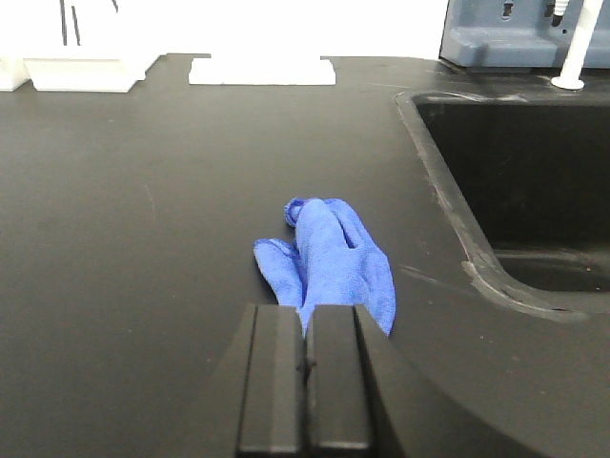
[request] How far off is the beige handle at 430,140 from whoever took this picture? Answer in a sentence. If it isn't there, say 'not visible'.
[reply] not visible
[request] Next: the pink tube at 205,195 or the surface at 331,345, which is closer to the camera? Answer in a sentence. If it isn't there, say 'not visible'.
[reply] not visible
